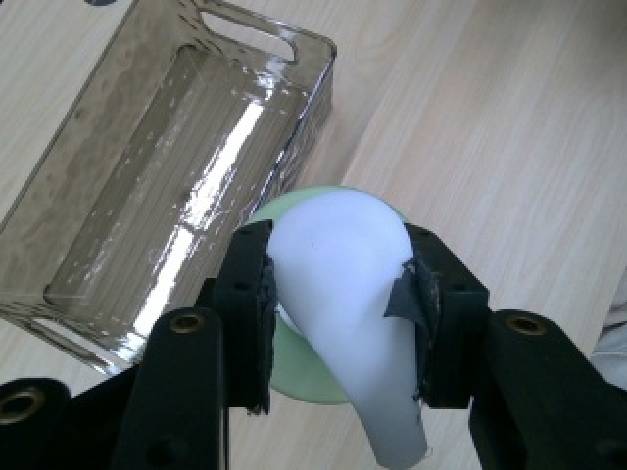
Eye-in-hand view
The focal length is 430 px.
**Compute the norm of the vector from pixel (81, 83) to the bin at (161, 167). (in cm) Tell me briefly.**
About 11.9 centimetres.

